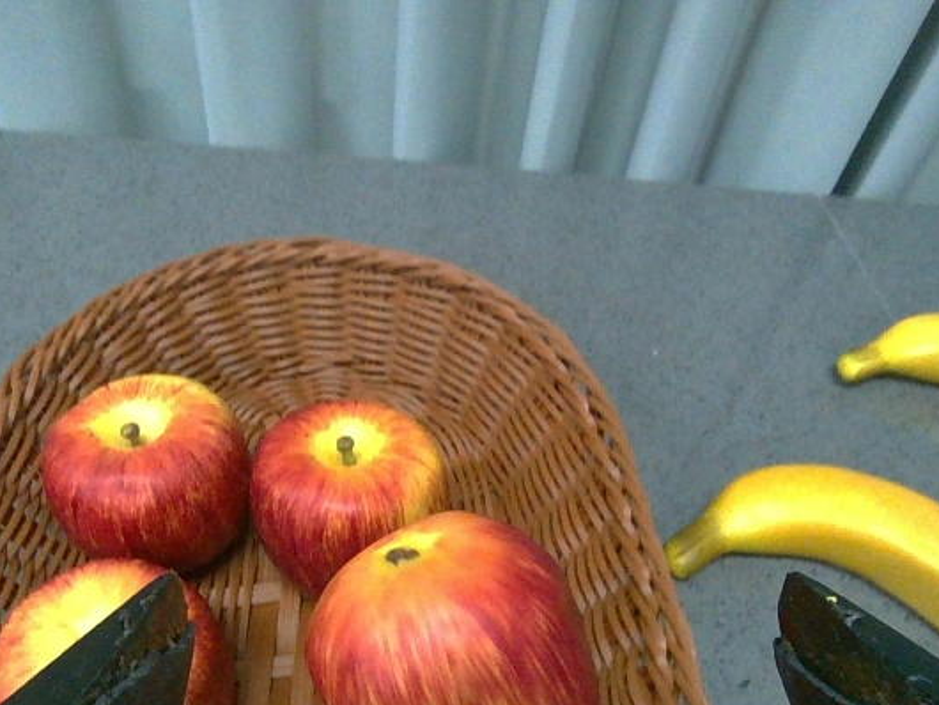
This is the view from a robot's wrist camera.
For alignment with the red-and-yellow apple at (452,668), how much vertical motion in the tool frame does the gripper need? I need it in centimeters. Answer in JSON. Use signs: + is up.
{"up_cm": -5.0}
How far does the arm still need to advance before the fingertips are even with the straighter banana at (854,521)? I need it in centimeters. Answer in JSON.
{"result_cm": 15.5}
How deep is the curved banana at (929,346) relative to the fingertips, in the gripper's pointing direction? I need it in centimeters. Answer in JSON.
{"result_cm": 27.5}
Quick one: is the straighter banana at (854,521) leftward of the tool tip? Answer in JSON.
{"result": false}
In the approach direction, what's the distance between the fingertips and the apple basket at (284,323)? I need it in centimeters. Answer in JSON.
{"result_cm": 24.6}
